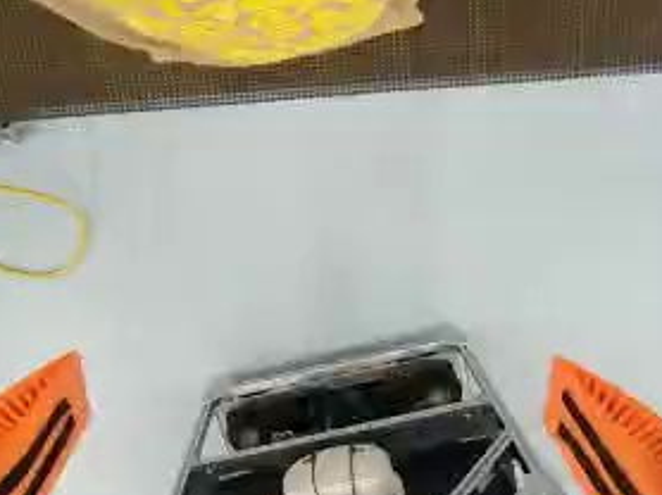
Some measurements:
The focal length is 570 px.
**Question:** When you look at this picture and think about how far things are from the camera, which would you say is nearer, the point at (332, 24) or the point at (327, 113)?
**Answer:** It looks like the point at (332, 24) is nearer.

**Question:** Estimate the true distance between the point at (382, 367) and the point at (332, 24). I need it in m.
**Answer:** About 0.872 m.

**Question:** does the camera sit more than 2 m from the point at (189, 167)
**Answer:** No.

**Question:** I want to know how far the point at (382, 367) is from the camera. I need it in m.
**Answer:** 1.154 m, roughly.

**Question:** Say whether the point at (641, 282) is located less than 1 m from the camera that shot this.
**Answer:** No.

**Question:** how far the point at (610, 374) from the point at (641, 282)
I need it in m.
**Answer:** Roughly 0.219 m in a straight line.

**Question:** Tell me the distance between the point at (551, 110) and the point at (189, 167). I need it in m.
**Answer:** I get 0.713 m.

